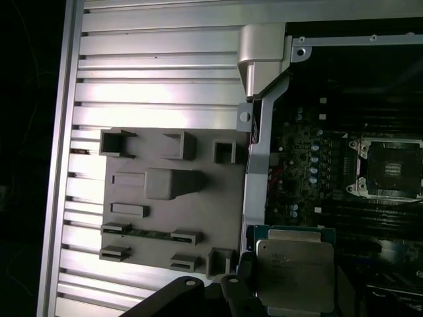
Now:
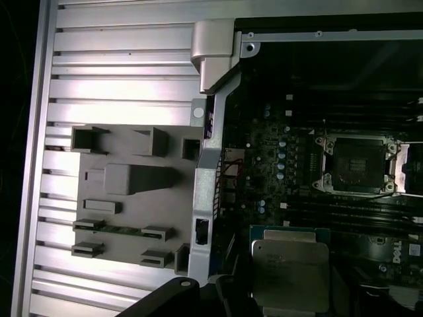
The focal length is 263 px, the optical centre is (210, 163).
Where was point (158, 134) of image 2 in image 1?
[188, 138]
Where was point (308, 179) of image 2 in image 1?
[342, 183]
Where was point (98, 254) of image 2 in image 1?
[125, 258]
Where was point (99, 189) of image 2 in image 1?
[126, 193]
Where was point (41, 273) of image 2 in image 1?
[66, 276]
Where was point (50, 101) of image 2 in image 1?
[75, 104]
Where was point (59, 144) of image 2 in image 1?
[84, 147]
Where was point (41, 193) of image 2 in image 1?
[67, 197]
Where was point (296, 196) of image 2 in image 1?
[329, 200]
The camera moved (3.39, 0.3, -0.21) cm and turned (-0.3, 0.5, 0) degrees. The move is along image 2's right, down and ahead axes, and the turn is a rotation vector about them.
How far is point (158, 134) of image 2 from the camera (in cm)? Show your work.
Same point in image 1: (188, 138)
Lens distortion: small
With the camera's turn undone = (188, 138) rotated by (0.3, -0.5, 0) degrees = (186, 137)
Shift in x = 186 - 158 = 28 px
Pixels from centre = 186 - 210 = -24 px
Depth = (focal length * move right - pixels from centre * move ahead) / shift = (263 * 3.39 - (-24) * (-0.21)) / 28 = (891.57 - 5.04) / 28 = 886.53 / 28 = 31.7 cm
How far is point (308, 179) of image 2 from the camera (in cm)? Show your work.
Same point in image 1: (342, 183)
Lens distortion: small
With the camera's turn undone = (342, 183) rotated by (0.3, -0.5, 0) degrees = (339, 182)
Shift in x = 339 - 308 = 31 px
Pixels from centre = 339 - 210 = 129 px
Depth = (focal length * move right - pixels from centre * move ahead) / shift = (263 * 3.39 - 129 * (-0.21)) / 31 = (891.57 - (-27.09)) / 31 = 918.66 / 31 = 29.6 cm
